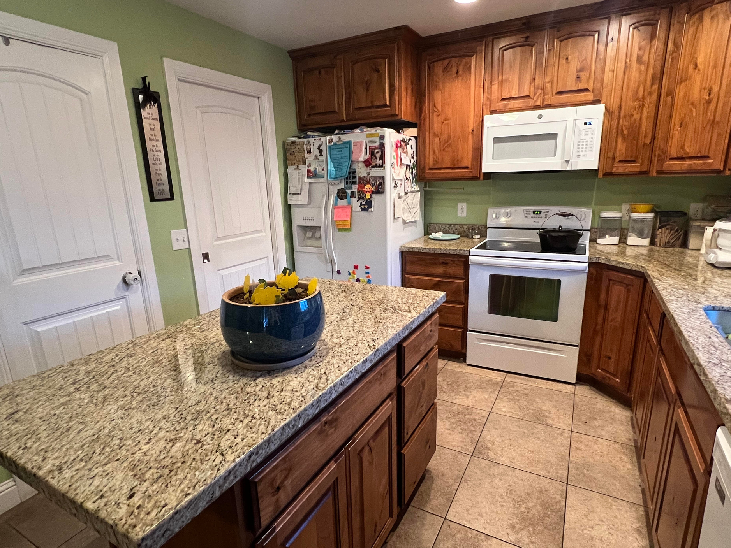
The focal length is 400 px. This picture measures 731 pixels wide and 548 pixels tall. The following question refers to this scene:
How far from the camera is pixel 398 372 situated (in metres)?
1.38

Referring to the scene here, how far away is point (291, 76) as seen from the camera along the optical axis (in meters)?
3.09

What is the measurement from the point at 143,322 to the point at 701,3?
3.45m

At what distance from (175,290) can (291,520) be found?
5.98 feet

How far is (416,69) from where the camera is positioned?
296cm

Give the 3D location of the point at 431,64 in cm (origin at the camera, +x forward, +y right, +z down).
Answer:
(293, 48, -152)

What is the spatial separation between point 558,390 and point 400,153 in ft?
6.27

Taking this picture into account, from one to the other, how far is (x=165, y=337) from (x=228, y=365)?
1.16 feet

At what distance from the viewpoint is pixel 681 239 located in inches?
103

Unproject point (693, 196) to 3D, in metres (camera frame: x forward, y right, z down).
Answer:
(2.61, 2.15, -0.51)

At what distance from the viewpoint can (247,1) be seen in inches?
88.0

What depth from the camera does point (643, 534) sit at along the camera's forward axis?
1541mm

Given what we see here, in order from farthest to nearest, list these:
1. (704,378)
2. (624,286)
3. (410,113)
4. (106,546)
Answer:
(410,113), (624,286), (106,546), (704,378)

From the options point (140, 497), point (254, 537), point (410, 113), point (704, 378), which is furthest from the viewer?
point (410, 113)

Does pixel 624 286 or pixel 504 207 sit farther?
pixel 504 207

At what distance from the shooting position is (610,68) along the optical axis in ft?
8.02

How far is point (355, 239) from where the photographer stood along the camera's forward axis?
291 centimetres

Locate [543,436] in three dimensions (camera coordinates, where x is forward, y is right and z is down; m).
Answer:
(2.14, 0.96, 0.88)

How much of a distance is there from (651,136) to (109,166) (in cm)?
304

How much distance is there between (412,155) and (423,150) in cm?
13

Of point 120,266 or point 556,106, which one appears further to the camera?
point 556,106

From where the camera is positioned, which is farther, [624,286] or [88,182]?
[624,286]

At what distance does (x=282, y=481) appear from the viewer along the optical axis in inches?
33.0
